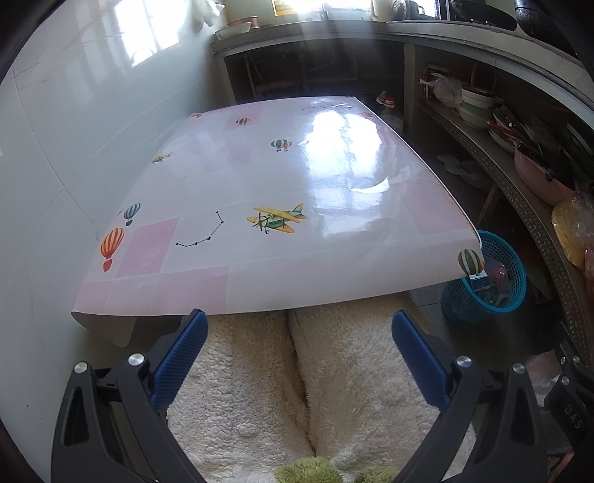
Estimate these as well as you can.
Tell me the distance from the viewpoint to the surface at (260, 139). 40.0cm
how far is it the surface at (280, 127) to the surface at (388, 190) 28.5cm
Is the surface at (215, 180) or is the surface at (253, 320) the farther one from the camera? The surface at (215, 180)
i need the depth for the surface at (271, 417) 17.2cm
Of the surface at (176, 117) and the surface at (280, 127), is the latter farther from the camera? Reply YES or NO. NO
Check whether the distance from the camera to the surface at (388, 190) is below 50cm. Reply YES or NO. YES
